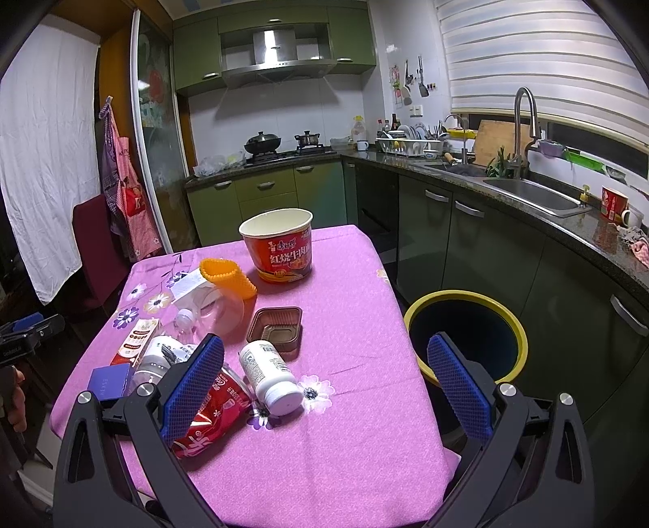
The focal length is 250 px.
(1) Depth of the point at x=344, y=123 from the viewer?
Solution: about 2185 mm
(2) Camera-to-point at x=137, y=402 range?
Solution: about 54 mm
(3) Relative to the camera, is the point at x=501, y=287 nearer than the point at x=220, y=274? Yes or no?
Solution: no
